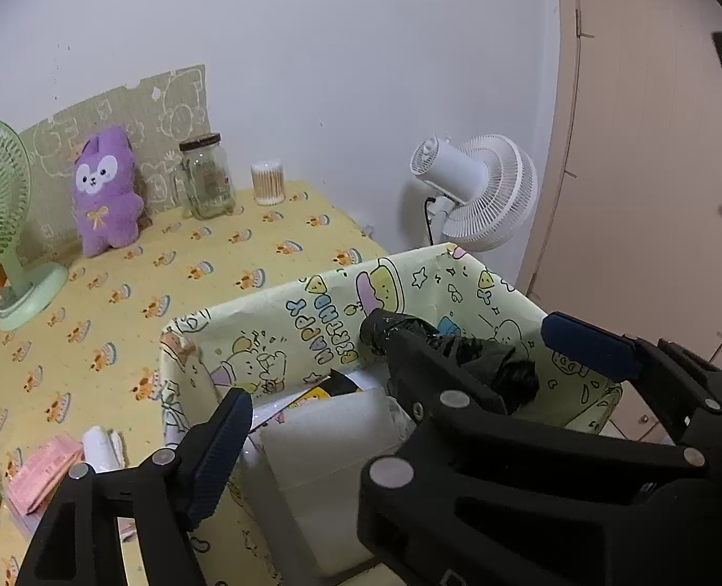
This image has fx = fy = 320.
Operator: What's the z-distance of the spot at (582, 219) from the camera?
Robot: 88.8 cm.
Operator: What's the z-distance of the spot at (532, 241) from the camera?
Robot: 112.7 cm.
Operator: What's the z-distance of the spot at (564, 285) from the camera?
Robot: 104.1 cm.
